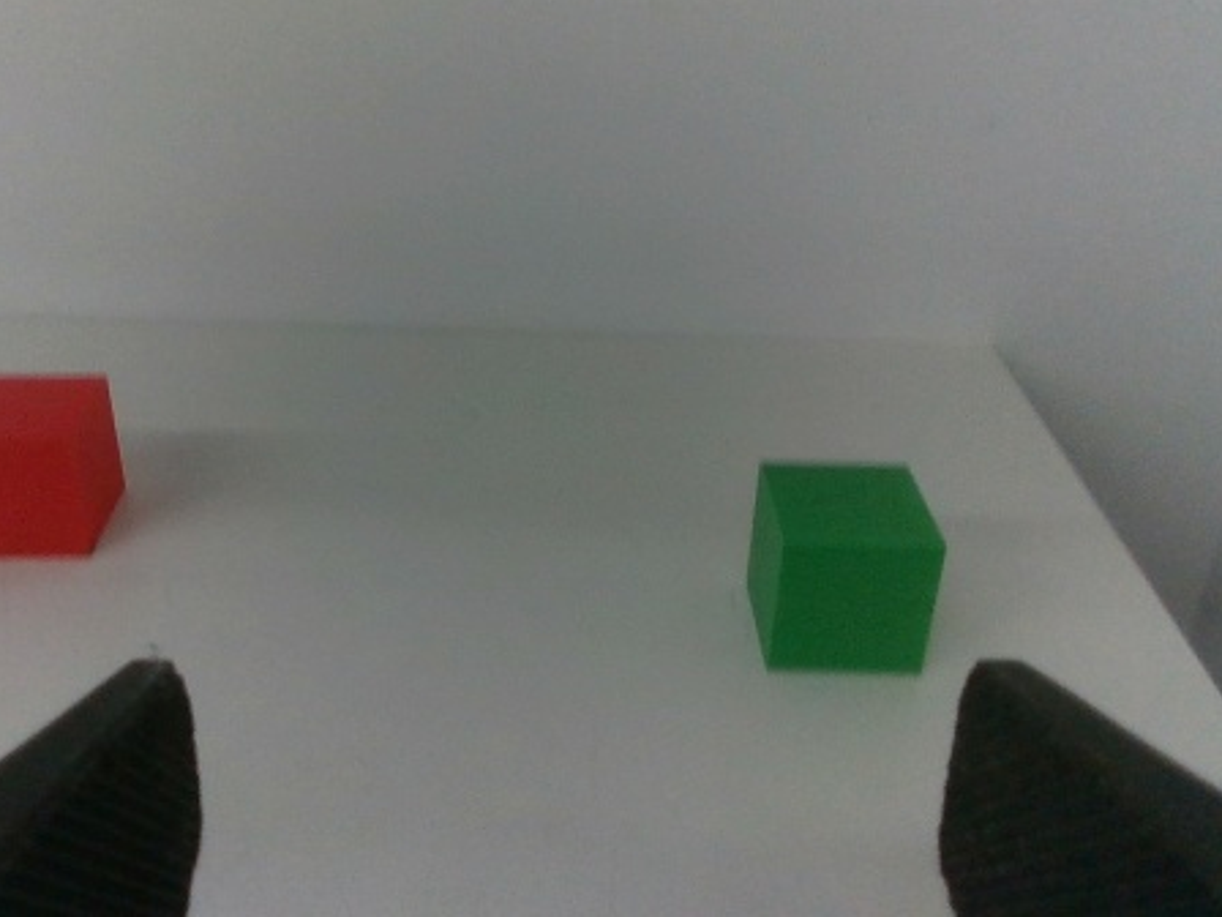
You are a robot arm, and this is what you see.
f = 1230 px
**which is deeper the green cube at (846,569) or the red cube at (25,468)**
red cube

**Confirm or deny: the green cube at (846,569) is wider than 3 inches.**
nope

